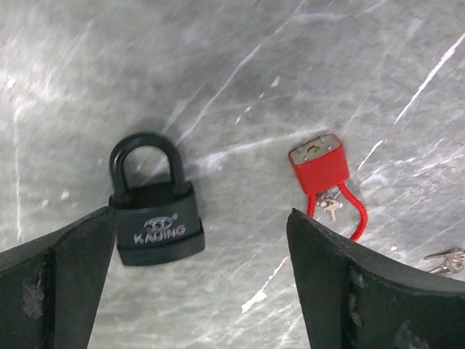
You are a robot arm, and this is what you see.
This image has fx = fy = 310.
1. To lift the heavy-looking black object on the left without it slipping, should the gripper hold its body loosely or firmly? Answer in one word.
Firmly
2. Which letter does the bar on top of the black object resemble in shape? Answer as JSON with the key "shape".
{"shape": "U"}
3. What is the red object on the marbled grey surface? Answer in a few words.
A red padlock
4. Is the black metal padlock near column 157, row 218 inside 3 cm of the manipulator's finger tips? Yes or no?
no
